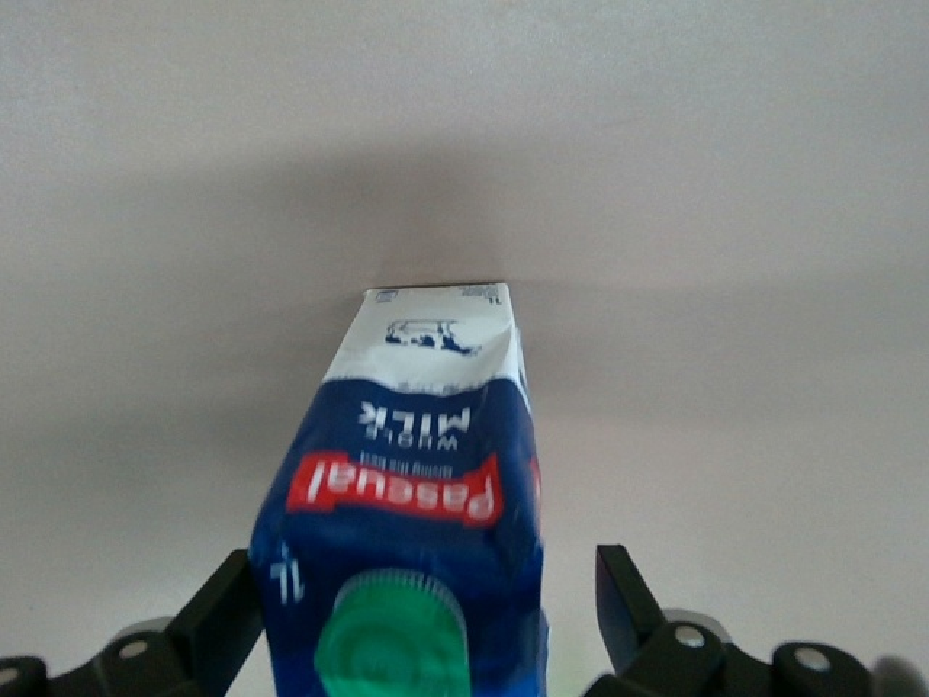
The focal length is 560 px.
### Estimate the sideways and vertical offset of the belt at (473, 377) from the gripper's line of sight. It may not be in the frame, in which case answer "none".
none

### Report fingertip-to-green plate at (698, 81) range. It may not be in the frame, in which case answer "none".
none

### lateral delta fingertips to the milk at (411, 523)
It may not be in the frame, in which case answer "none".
0.003 m left

